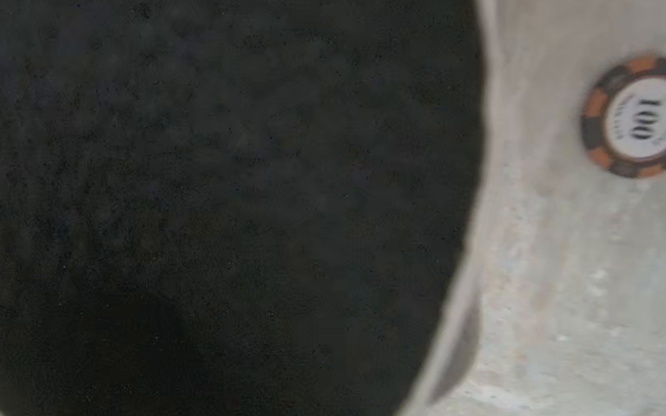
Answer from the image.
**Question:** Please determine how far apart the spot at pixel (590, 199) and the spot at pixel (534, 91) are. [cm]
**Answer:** 4.5cm

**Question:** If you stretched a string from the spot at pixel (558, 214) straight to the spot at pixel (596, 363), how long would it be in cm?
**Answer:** 6.1cm

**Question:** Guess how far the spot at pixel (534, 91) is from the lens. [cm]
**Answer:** 22.2cm

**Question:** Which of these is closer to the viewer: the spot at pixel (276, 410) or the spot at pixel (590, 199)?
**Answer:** the spot at pixel (276, 410)

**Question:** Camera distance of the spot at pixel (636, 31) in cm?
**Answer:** 22.5cm

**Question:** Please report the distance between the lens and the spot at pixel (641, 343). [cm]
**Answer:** 26.6cm

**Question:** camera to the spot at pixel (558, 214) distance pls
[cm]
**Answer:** 24.0cm

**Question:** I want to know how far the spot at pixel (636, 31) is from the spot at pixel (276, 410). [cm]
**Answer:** 20.8cm

